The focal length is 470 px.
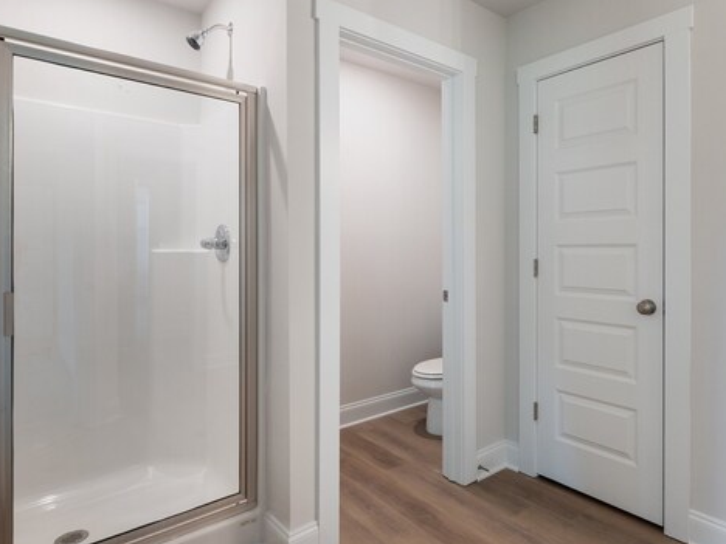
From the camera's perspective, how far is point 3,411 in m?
1.59

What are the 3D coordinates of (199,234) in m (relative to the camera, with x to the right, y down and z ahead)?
(-0.73, -0.17, 2.22)

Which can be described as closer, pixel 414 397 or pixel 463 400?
pixel 463 400

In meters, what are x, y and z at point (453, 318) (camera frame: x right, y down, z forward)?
(0.46, 0.23, 2.36)

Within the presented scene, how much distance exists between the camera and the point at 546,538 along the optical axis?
190cm

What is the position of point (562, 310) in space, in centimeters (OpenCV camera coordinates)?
(98, 19, 226)

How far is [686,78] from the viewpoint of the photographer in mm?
1754

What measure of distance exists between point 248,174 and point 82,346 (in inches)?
40.9

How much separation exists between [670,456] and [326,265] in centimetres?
159

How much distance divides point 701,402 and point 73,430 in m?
2.55

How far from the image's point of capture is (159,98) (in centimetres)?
199

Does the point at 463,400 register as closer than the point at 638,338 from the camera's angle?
No

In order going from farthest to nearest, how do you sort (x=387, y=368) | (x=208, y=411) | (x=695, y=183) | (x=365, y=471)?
(x=387, y=368) → (x=365, y=471) → (x=208, y=411) → (x=695, y=183)

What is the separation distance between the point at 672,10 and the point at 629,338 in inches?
53.8

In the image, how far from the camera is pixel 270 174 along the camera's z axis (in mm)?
1893

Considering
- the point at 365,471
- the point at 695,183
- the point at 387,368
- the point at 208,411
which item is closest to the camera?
the point at 695,183

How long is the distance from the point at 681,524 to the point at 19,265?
104 inches

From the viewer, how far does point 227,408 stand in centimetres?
205

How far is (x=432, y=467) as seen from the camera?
257 centimetres

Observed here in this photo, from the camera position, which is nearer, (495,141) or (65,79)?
(65,79)

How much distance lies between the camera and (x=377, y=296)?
3363mm

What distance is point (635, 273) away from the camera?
6.44 feet

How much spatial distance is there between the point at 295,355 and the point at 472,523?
1078mm
